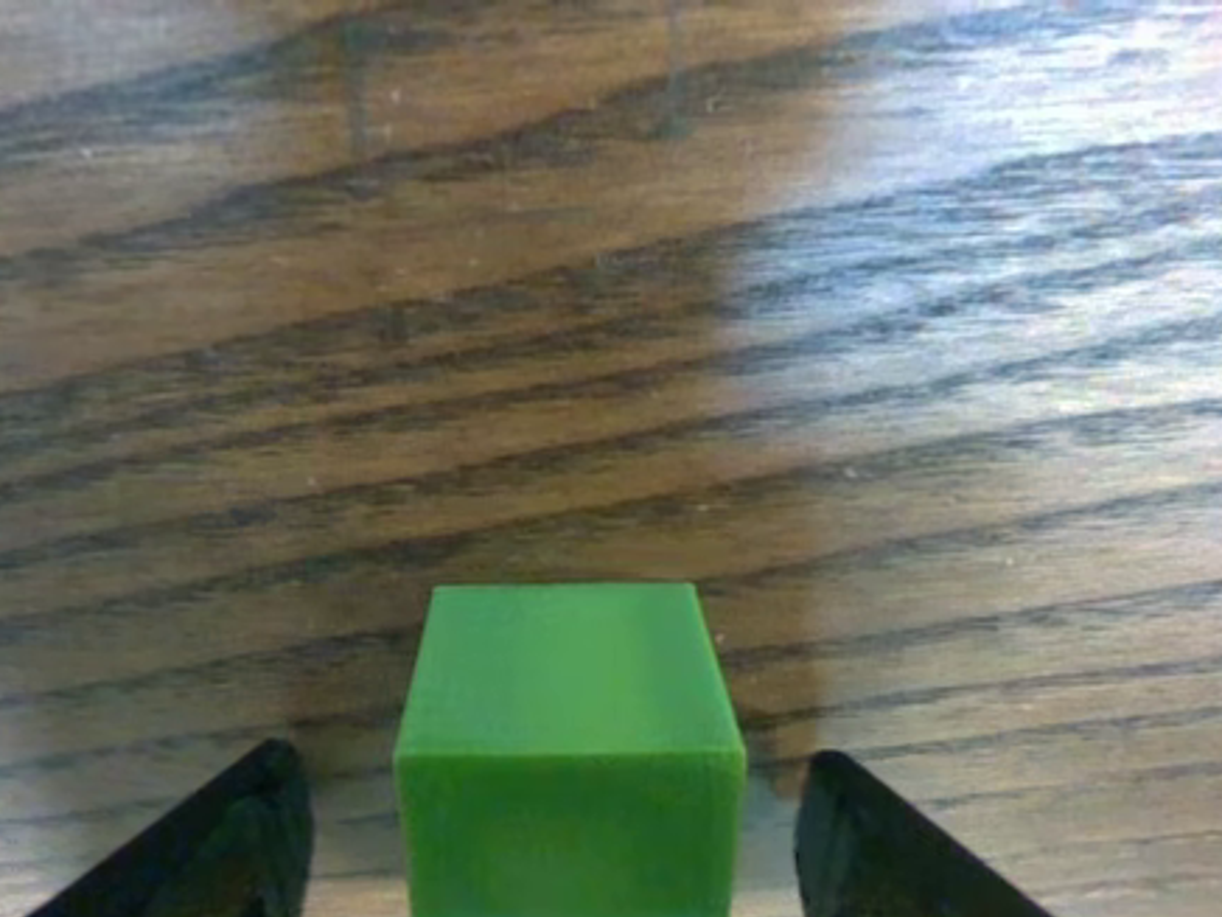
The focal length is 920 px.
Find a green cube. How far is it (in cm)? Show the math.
Location: (567, 747)
Edges: (402, 792), (741, 786)
Apparent size = √((741 - 402)² + (792 - 786)²) = 339 px
Real size ≈ 2.6 cm
Distance from the camera = focal length · real size / apparent size = 920 · 2.6 / 339 = 7.1 cm
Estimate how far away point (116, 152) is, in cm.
7.5
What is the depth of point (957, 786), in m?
0.101
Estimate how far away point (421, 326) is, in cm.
8.1
